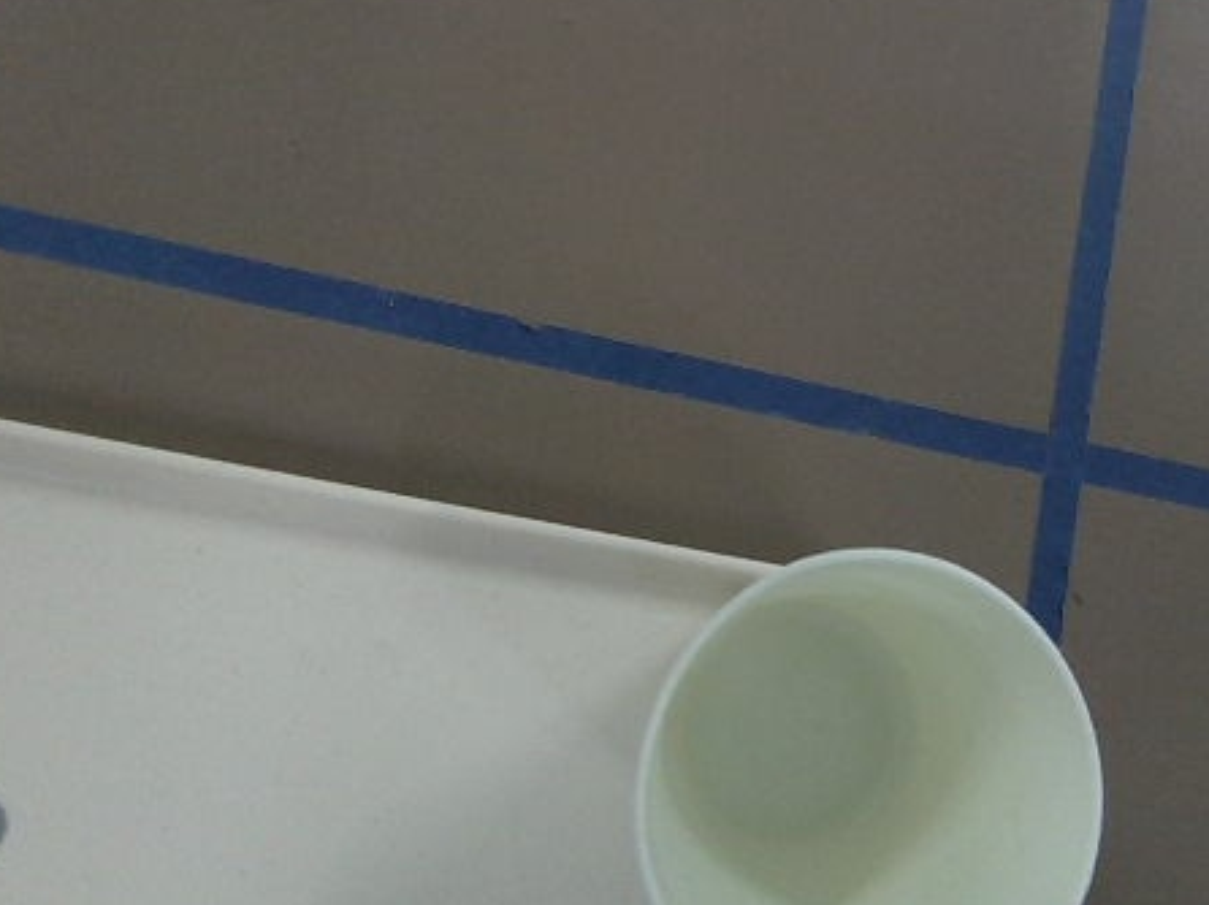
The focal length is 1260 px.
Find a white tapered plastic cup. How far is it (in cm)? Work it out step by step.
Position in the image: (868, 781)
Edges: (643, 753), (1096, 753)
Span in pixels = 1096 − 643 = 453 px
Physical span ≈ 9.0 cm
Depth = focal length × physical span / span in pixels = 1260 × 9.0 / 453 = 25.0 cm
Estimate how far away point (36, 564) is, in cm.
24.7
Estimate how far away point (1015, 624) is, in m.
0.245
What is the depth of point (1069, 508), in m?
0.279
